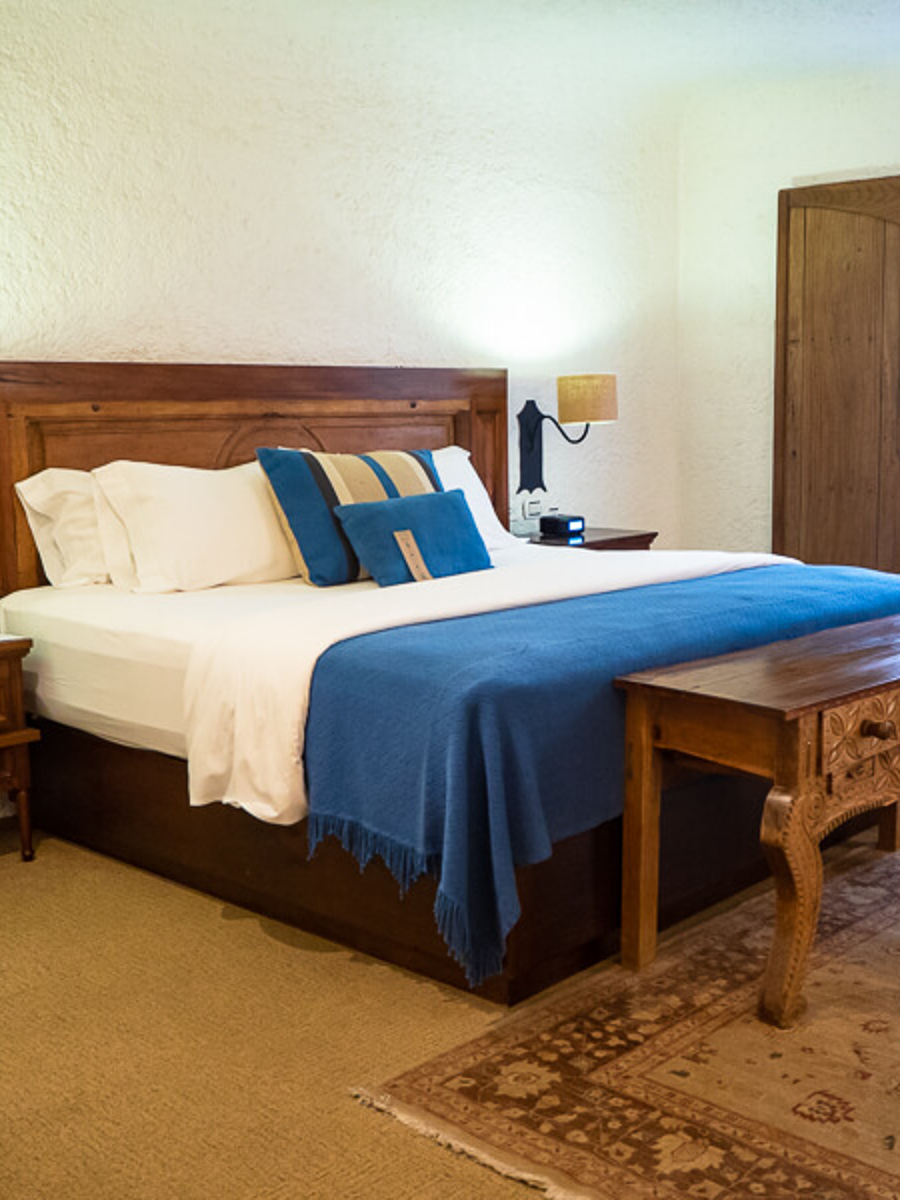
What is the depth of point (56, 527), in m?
3.908
